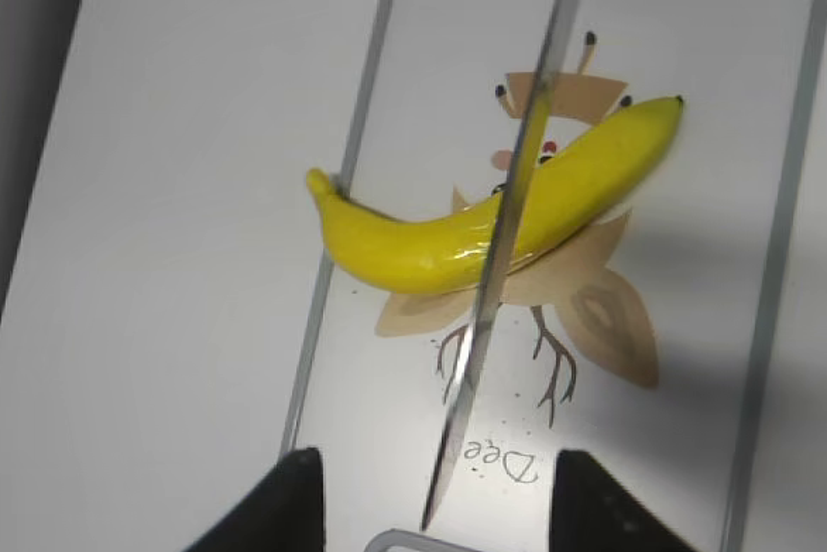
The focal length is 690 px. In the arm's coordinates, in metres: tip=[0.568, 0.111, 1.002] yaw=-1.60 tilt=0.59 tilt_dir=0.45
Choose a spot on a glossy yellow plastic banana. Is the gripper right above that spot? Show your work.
Glossy yellow plastic banana: pixel (408, 257)
Going straight down, the gripper lands at: (567, 459)
Gap right in the picture ~ -0.066 m
Gap up in the picture ~ 0.092 m
Picture right, in the arm's axes = (cos(yaw), sin(yaw)) = (cos(-1.60), sin(-1.60)) = (-0.029, -1.000)
Picture up, in the arm's axes = (-sin(yaw), cos(yaw)) = (1.000, -0.029)
Move = gap right * picture right + gap up * picture up = -0.066 * (-0.029, -1.000) + 0.092 * (1.000, -0.029) = (0.094, 0.063) m
Goal = tip + move = (0.568, 0.111) + (0.094, 0.063) = (0.662, 0.174) m
Length of the move = sqrt(0.094**2 + 0.063**2) = 0.113 m
Lined up (within 0.02 m)? 0.113 >= 0.02, so no
